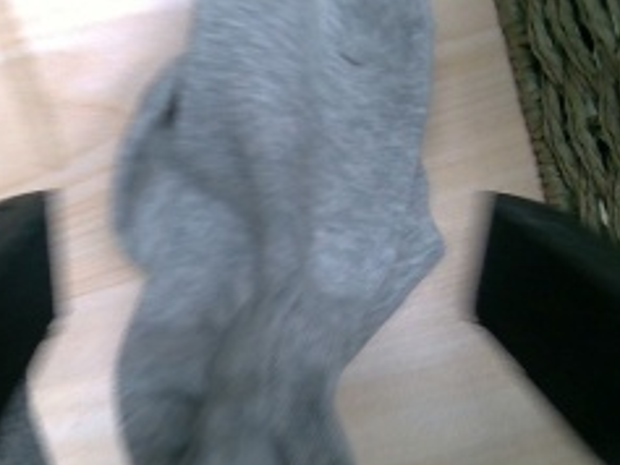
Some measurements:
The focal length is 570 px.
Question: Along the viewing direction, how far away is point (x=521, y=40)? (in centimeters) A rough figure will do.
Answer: 17

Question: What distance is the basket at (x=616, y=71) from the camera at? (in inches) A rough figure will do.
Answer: 5

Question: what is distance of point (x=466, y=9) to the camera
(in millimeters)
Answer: 172

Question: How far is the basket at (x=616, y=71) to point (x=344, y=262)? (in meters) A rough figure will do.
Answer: 0.08

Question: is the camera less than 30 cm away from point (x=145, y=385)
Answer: yes

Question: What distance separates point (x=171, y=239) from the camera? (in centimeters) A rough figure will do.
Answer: 17

